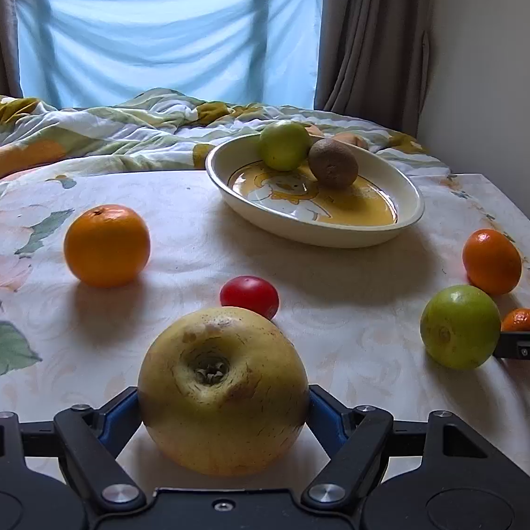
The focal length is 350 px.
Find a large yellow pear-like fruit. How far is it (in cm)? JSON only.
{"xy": [224, 395], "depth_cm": 11.1}
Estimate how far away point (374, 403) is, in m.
0.171
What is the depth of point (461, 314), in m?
0.162
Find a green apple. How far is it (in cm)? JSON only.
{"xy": [458, 327], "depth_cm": 16.3}
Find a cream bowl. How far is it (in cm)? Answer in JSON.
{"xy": [235, 153], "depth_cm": 32.6}
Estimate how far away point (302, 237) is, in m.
0.239
